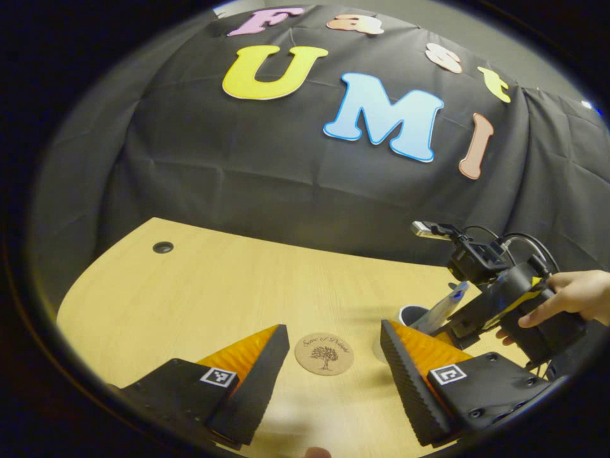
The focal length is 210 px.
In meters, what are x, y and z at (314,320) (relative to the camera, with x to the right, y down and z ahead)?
(0.015, 0.219, 0.394)

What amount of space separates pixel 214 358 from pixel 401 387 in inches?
4.02

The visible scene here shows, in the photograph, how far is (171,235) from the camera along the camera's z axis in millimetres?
579

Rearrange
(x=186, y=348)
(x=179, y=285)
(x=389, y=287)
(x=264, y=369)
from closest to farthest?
(x=264, y=369) → (x=186, y=348) → (x=179, y=285) → (x=389, y=287)

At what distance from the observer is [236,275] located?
48.8 cm

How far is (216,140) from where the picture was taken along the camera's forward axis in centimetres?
63.8

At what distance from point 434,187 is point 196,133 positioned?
3.278ft

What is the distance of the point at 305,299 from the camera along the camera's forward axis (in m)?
0.455

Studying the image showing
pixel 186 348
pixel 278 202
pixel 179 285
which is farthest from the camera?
pixel 278 202

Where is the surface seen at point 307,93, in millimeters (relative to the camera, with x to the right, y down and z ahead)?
(-14, -560, 588)

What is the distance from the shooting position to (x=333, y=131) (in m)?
0.651

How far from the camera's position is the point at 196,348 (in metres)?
0.250

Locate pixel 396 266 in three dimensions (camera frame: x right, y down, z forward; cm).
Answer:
(34.9, 16.5, 71.6)

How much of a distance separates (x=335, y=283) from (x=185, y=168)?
717 millimetres

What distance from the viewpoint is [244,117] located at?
613mm

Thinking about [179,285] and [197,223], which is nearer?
[179,285]

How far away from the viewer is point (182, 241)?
0.568m

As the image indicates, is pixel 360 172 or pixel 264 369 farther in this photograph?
pixel 360 172

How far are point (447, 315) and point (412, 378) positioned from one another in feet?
0.863

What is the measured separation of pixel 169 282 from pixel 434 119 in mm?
1092

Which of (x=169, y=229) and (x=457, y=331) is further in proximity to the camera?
(x=169, y=229)

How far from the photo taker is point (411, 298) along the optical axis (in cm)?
52.1

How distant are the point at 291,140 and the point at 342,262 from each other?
51.6 centimetres
